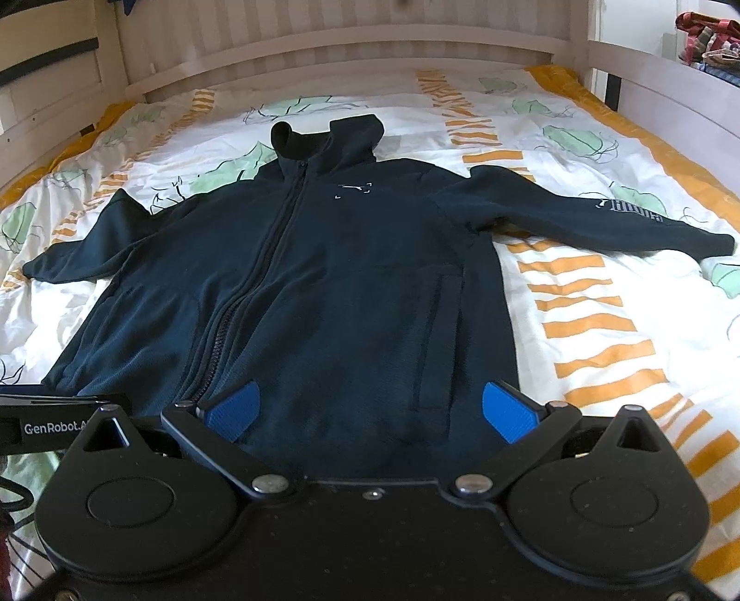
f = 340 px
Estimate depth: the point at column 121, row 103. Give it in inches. 35.9 in
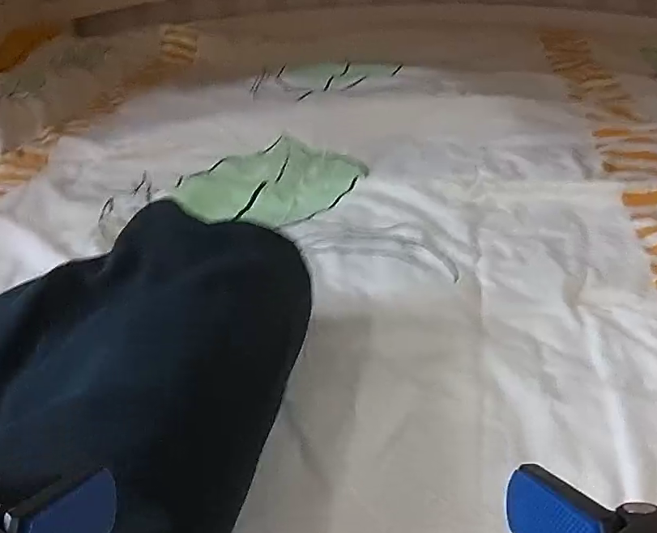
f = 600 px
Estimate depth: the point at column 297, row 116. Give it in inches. 30.5 in
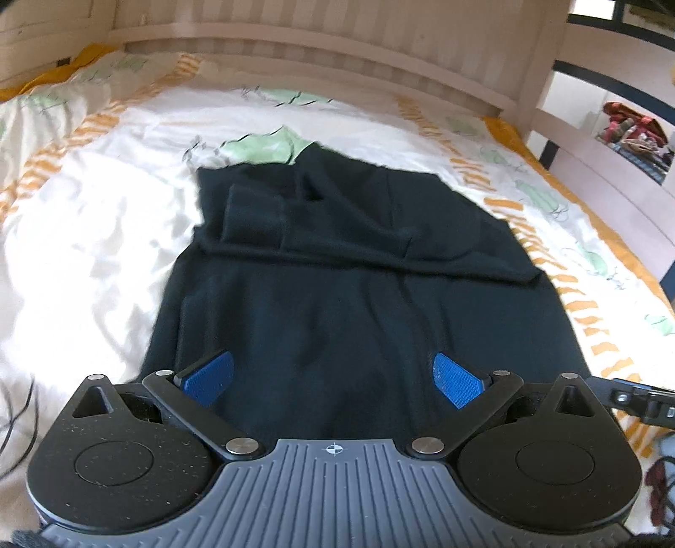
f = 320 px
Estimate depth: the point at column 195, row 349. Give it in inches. 7.0 in
